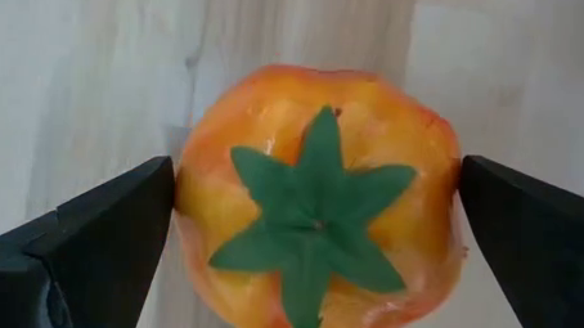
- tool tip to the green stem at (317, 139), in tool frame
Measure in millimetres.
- Left 2 mm; up 17 mm; back 12 mm.
